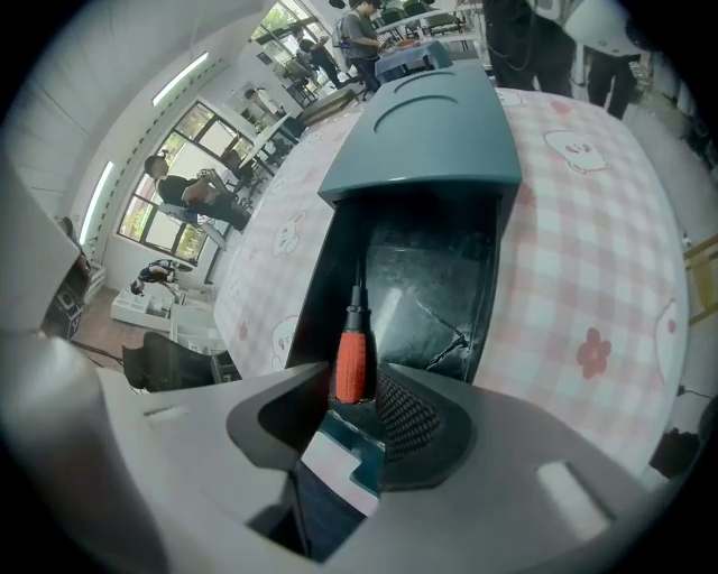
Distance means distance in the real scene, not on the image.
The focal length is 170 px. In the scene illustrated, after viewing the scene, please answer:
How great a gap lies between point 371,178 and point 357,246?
0.213ft

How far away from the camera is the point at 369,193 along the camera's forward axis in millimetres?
121

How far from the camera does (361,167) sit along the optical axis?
4.68 inches

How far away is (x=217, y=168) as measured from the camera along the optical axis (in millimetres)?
2910

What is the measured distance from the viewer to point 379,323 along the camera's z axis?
13.9 cm

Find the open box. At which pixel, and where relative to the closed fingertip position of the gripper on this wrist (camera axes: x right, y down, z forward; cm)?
(329, 285), offset (-1.7, -5.1, 4.1)

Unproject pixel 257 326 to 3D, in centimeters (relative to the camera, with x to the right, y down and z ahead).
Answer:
(-16.6, 7.3, 25.6)

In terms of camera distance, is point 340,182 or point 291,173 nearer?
point 340,182

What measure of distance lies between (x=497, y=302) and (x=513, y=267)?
0.101 feet

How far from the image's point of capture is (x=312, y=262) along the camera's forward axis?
225 millimetres

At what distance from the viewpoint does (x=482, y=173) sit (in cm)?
6.9

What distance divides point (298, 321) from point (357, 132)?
0.19 m

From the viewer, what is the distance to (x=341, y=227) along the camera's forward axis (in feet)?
0.48

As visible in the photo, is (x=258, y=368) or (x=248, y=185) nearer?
(x=258, y=368)

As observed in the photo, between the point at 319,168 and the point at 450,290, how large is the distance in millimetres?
335

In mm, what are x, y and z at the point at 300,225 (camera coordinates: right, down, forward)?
(-95, -97, 269)

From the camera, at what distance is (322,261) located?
0.14 meters

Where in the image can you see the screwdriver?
(350, 357)

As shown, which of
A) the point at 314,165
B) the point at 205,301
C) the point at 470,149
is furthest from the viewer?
the point at 205,301
